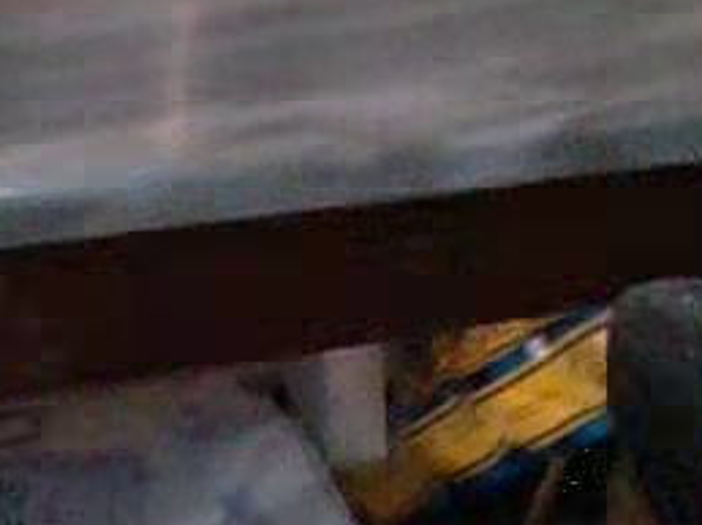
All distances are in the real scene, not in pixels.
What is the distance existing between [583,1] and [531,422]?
0.504 meters

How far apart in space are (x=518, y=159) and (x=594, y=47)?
0.083 metres

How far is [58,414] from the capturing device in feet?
2.806

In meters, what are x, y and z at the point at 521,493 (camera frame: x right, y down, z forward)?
(0.162, 0.226, 1.124)

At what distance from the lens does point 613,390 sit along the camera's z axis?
108mm

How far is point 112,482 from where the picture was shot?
0.807 metres

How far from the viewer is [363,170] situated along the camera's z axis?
0.294 metres

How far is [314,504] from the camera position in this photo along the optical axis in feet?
2.688

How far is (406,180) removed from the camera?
301 millimetres

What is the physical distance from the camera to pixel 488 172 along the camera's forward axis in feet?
1.022

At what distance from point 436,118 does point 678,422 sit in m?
0.226

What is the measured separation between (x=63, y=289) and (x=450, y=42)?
150 mm

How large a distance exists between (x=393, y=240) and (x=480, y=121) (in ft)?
0.177

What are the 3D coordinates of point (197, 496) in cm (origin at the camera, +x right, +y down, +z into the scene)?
(-11.3, 17.2, 80.8)

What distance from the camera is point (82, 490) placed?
79.8 centimetres

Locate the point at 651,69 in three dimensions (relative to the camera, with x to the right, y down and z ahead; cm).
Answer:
(9.3, -6.1, 36.4)

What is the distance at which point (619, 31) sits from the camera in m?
0.393
